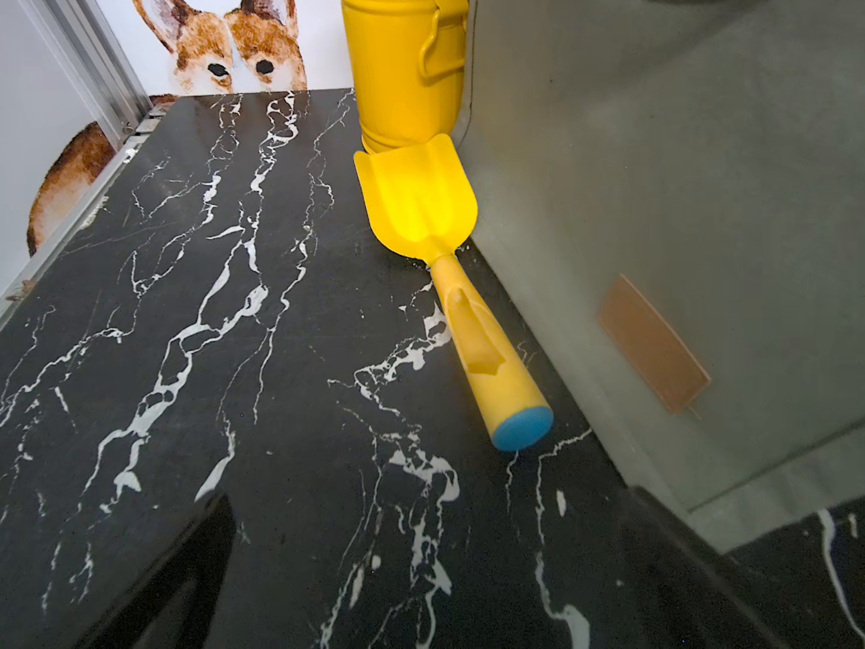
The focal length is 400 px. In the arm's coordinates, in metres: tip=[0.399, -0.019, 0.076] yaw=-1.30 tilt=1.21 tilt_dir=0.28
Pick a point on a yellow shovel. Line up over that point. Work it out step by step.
Yellow shovel: at (425, 209)
Where the gripper would land: (433, 566)
Error right in the image ≈ -0.004 m
Error up in the image ≈ 0.170 m
Image right, in the arm's axes = (cos(yaw), sin(yaw)) = (cos(-1.30), sin(-1.30)) = (0.267, -0.964)
Image up, in the arm's axes = (-sin(yaw), cos(yaw)) = (0.964, 0.267)
Move = error right × image right + error up × image up = -0.004 × (0.267, -0.964) + 0.170 × (0.964, 0.267) = (0.163, 0.049) m
Goal = tip + move = (0.399, -0.019) + (0.163, 0.049) = (0.562, 0.030) m
Length of the move = √(0.163² + 0.049²) = 0.170 m
Lined up before the move (within 0.02 m)? 0.170 ≥ 0.02, so no
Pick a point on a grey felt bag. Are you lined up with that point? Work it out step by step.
Grey felt bag: at (733, 185)
Where the gripper would land: (433, 566)
Error right in the image ≈ 0.082 m
Error up in the image ≈ 0.062 m
Image right, in the arm's axes = (cos(yaw), sin(yaw)) = (cos(-1.30), sin(-1.30)) = (0.267, -0.964)
Image up, in the arm's axes = (-sin(yaw), cos(yaw)) = (0.964, 0.267)
Move = error right × image right + error up × image up = 0.082 × (0.267, -0.964) + 0.062 × (0.964, 0.267) = (0.082, -0.062) m
Goal = tip + move = (0.399, -0.019) + (0.082, -0.062) = (0.481, -0.081) m
Length of the move = √(0.082² + (-0.062)²) = 0.103 m
Lined up (within 0.02 m)? 0.103 ≥ 0.02, so no
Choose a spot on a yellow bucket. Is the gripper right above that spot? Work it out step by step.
Yellow bucket: at (400, 50)
Where the gripper would land: (433, 566)
Error right in the image ≈ -0.016 m
Error up in the image ≈ 0.230 m
Image right, in the arm's axes = (cos(yaw), sin(yaw)) = (cos(-1.30), sin(-1.30)) = (0.267, -0.964)
Image up, in the arm's axes = (-sin(yaw), cos(yaw)) = (0.964, 0.267)
Move = error right × image right + error up × image up = -0.016 × (0.267, -0.964) + 0.230 × (0.964, 0.267) = (0.217, 0.077) m
Goal = tip + move = (0.399, -0.019) + (0.217, 0.077) = (0.616, 0.058) m
Length of the move = √(0.217² + 0.077²) = 0.230 m
Lined up (within 0.02 m)? 0.230 ≥ 0.02, so no
